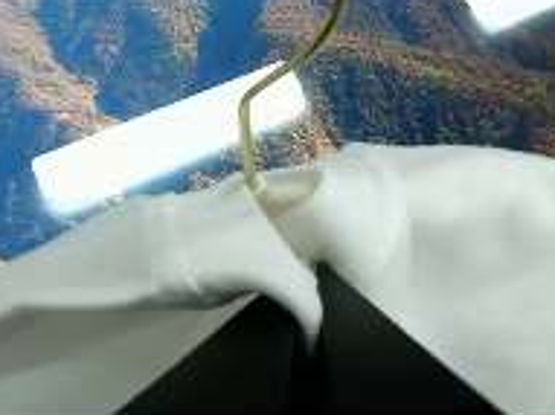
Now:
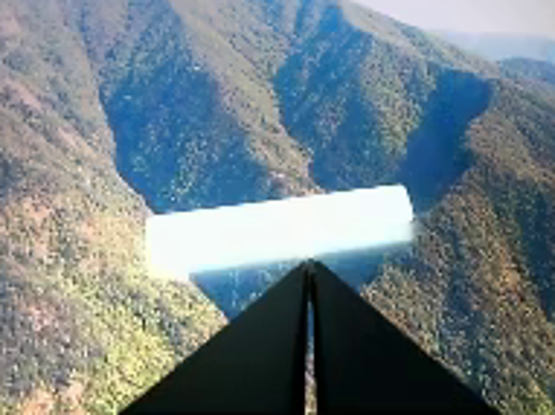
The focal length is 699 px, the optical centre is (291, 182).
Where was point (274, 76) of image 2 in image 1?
[36, 10]
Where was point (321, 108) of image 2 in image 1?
[96, 32]
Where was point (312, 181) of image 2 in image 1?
[101, 113]
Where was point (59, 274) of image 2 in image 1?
out of view
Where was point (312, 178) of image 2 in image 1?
[101, 110]
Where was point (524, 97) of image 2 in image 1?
out of view
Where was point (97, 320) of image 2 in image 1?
out of view
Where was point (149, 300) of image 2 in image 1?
out of view
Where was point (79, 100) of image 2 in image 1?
out of view
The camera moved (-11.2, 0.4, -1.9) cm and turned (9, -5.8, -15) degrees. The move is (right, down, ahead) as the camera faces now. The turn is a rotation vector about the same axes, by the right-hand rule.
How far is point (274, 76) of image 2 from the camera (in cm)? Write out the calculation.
In image 1: (36, 10)
Lens distortion: small
Corrected for the turn = (36, 10) rotated by (-9, 5.8, 15) degrees = (155, 78)
Shift in x = 155 - 274 = -119 px
Pixels from centre = 155 - 291 = -136 px
Depth = (focal length * move right - pixels from centre * move ahead) / shift = (699 * (-11.2) - (-136) * (-1.9)) / (-119) = (-7828.8 - 258.4) / (-119) = -8087.2 / (-119) = 68.0 cm
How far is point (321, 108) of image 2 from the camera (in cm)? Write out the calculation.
In image 1: (96, 32)
Lens distortion: small
Corrected for the turn = (96, 32) rotated by (-9, 5.8, 15) degrees = (203, 111)
Shift in x = 203 - 321 = -118 px
Pixels from centre = 203 - 291 = -88 px
Depth = (focal length * move right - pixels from centre * move ahead) / shift = (699 * (-11.2) - (-88) * (-1.9)) / (-118) = (-7828.8 - 167.2) / (-118) = -7996 / (-118) = 67.8 cm
